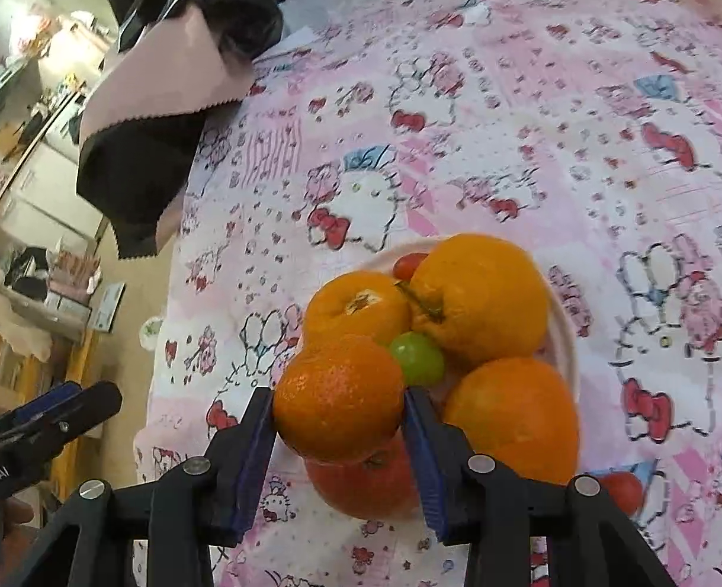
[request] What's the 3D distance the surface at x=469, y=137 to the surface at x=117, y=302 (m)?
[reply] 1.769m
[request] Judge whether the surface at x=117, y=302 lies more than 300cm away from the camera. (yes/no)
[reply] No
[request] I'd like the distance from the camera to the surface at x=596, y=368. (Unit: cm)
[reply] 19.9cm
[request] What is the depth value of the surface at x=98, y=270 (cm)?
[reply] 182.1cm
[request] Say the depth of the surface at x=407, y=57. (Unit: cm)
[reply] 41.2cm
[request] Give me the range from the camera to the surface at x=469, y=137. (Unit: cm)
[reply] 32.3cm
